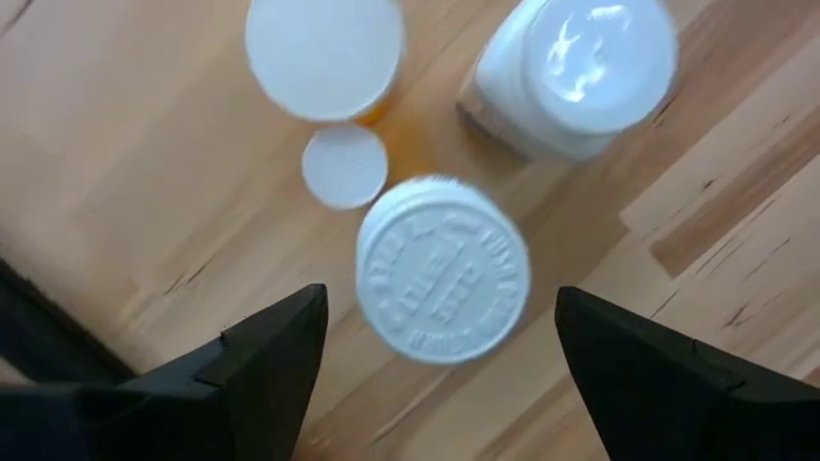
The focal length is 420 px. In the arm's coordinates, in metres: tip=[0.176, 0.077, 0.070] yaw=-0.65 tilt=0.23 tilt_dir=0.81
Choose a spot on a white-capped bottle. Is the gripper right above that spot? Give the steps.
White-capped bottle: pixel (441, 284)
Going straight down, the gripper lands at: (451, 306)
Error right in the picture: about -0.003 m
Error up in the picture: about 0.008 m
Picture right, in the arm's axes = (cos(yaw), sin(yaw)) = (cos(-0.65), sin(-0.65)) = (0.796, -0.605)
Picture up, in the arm's axes = (-sin(yaw), cos(yaw)) = (0.605, 0.796)
Move = error right * picture right + error up * picture up = -0.003 * (0.796, -0.605) + 0.008 * (0.605, 0.796) = (0.002, 0.008) m
Goal = tip + move = (0.176, 0.077) + (0.002, 0.008) = (0.178, 0.085) m
Length of the move = sqrt(0.002^2 + 0.008^2) = 0.008 m
Lined up (within 0.02 m)? 0.008 < 0.02, so yes
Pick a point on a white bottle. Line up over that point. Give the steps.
White bottle: pixel (583, 71)
Going straight down, the gripper lands at: (451, 306)
Error right in the picture: about 0.036 m
Error up in the picture: about 0.061 m
Picture right, in the arm's axes = (cos(yaw), sin(yaw)) = (cos(-0.65), sin(-0.65)) = (0.796, -0.605)
Picture up, in the arm's axes = (-sin(yaw), cos(yaw)) = (0.605, 0.796)
Move = error right * picture right + error up * picture up = 0.036 * (0.796, -0.605) + 0.061 * (0.605, 0.796) = (0.066, 0.027) m
Goal = tip + move = (0.176, 0.077) + (0.066, 0.027) = (0.242, 0.104) m
Length of the move = sqrt(0.066^2 + 0.027^2) = 0.071 m
Lined up before the move (within 0.02 m)? 0.071 >= 0.02, so no
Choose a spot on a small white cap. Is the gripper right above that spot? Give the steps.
Small white cap: pixel (342, 163)
Going straight down, the gripper lands at: (451, 306)
Error right in the picture: about -0.032 m
Error up in the picture: about 0.039 m
Picture right, in the arm's axes = (cos(yaw), sin(yaw)) = (cos(-0.65), sin(-0.65)) = (0.796, -0.605)
Picture up, in the arm's axes = (-sin(yaw), cos(yaw)) = (0.605, 0.796)
Move = error right * picture right + error up * picture up = -0.032 * (0.796, -0.605) + 0.039 * (0.605, 0.796) = (-0.002, 0.050) m
Goal = tip + move = (0.176, 0.077) + (-0.002, 0.050) = (0.174, 0.127) m
Length of the move = sqrt((-0.002)^2 + 0.050^2) = 0.050 m
Lined up (within 0.02 m)? 0.050 >= 0.02, so no
